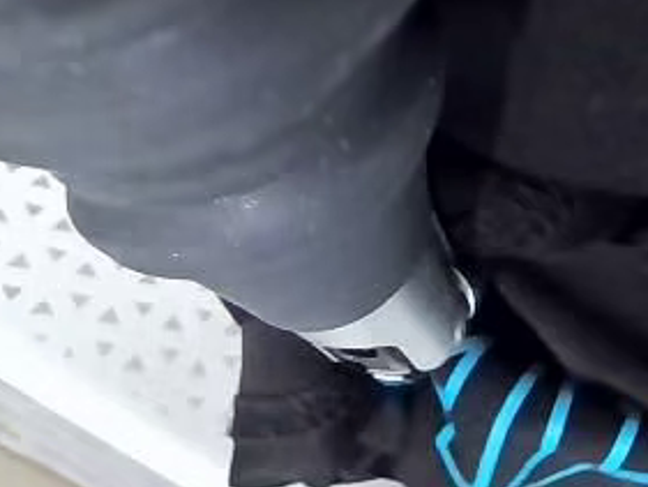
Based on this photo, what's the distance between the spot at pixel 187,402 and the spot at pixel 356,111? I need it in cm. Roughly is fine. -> About 19 cm
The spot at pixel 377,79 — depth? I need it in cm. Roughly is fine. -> About 6 cm
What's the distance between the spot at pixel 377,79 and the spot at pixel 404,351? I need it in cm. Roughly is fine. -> About 5 cm
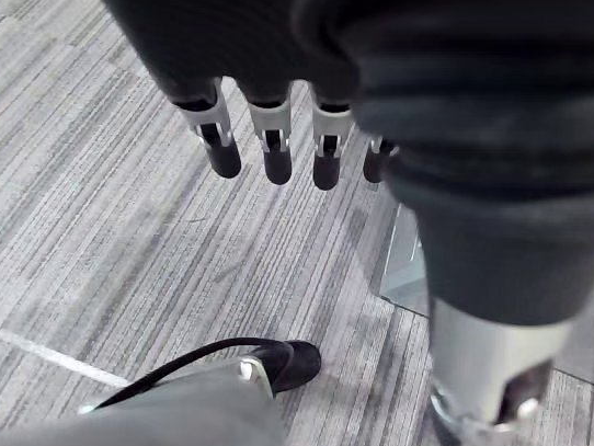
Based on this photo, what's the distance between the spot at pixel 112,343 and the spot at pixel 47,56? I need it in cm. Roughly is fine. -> About 53 cm
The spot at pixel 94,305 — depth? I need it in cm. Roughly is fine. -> About 51 cm
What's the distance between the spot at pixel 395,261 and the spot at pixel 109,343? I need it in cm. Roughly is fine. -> About 45 cm
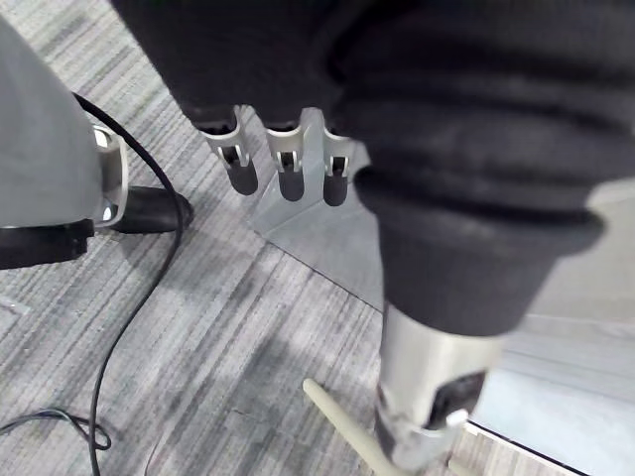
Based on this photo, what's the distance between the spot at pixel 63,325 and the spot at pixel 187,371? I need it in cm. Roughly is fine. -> About 18 cm
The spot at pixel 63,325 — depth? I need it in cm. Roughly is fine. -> About 43 cm
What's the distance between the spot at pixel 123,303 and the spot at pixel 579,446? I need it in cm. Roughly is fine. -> About 70 cm
